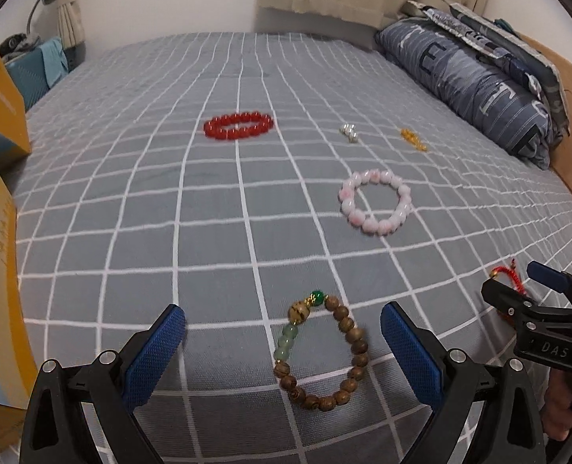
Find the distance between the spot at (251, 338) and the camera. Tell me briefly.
12.0 cm from the camera.
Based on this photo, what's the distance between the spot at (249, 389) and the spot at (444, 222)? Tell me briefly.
~21.7 cm
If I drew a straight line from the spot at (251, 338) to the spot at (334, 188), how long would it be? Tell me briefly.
14.0 cm or so.
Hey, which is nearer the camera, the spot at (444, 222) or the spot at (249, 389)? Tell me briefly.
The spot at (249, 389) is closer to the camera.
